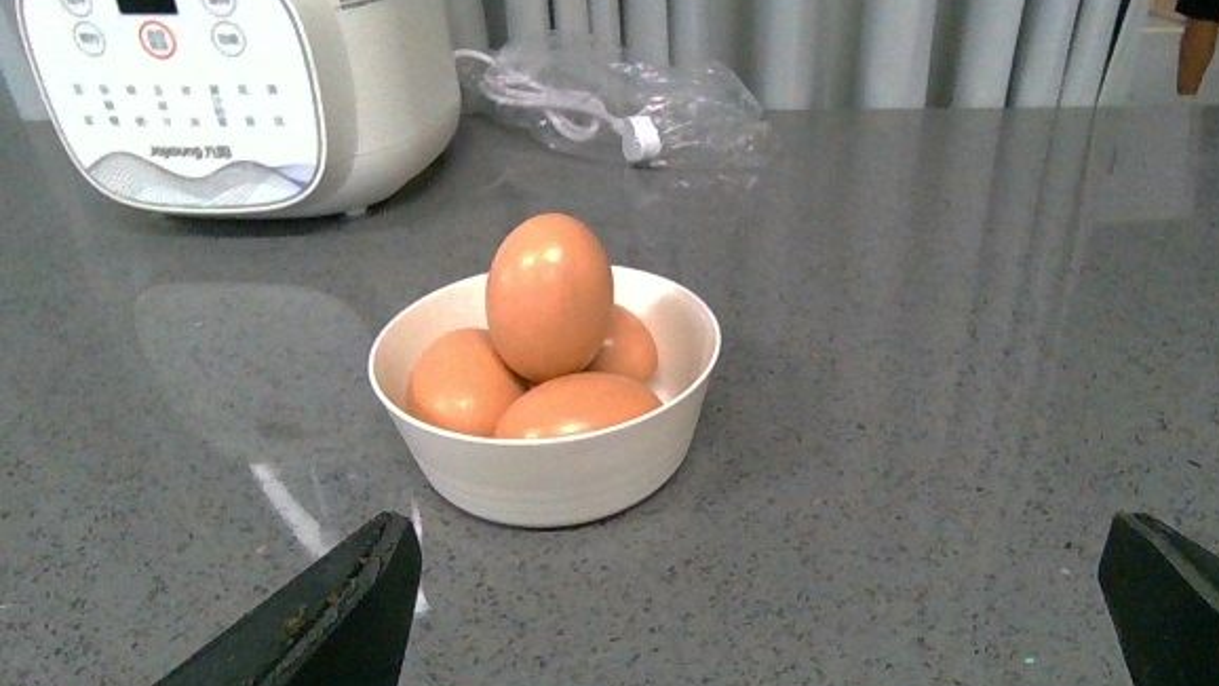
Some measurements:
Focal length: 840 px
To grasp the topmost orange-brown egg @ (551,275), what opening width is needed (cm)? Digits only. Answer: 4.1
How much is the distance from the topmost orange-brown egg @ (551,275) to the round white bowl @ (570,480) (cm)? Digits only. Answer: 6.4
